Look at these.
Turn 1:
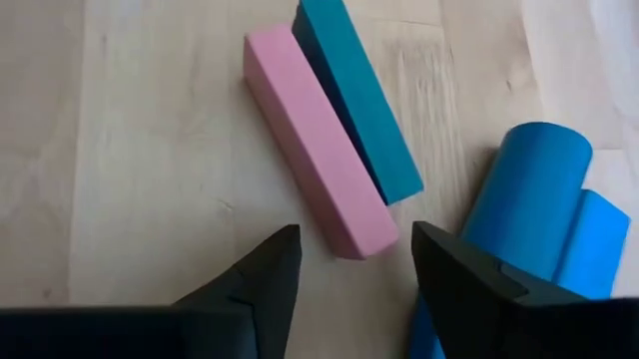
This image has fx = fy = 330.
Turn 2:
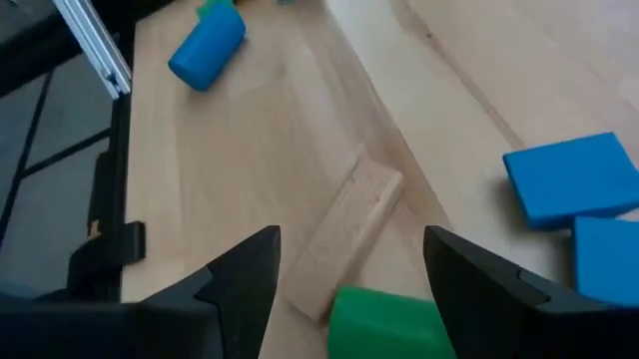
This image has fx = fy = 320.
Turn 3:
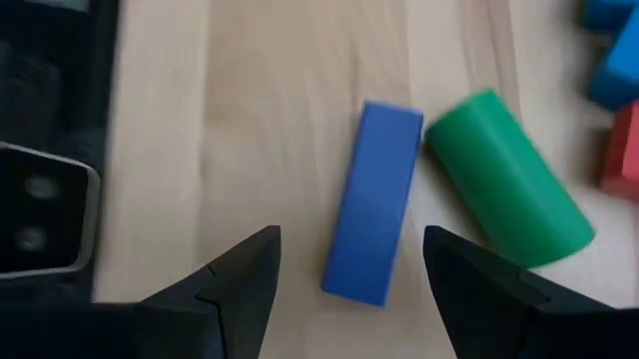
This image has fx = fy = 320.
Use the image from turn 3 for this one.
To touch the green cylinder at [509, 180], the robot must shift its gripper five centimetres to the right, two centimetres up and one centimetre forward.
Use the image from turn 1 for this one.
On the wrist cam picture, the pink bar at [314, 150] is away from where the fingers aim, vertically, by three centimetres up.
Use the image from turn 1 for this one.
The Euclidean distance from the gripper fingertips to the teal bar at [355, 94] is five centimetres.
